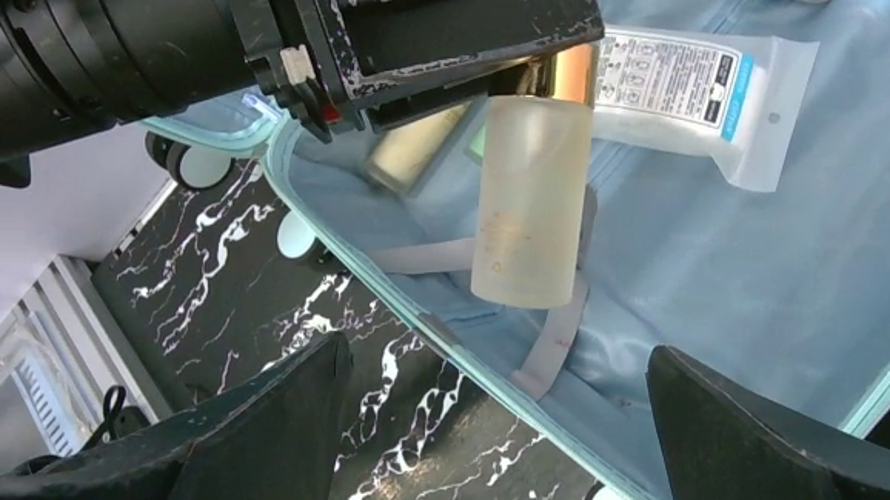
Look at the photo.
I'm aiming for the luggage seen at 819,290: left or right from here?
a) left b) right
b)
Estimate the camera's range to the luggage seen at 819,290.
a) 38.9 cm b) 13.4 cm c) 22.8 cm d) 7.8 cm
a)
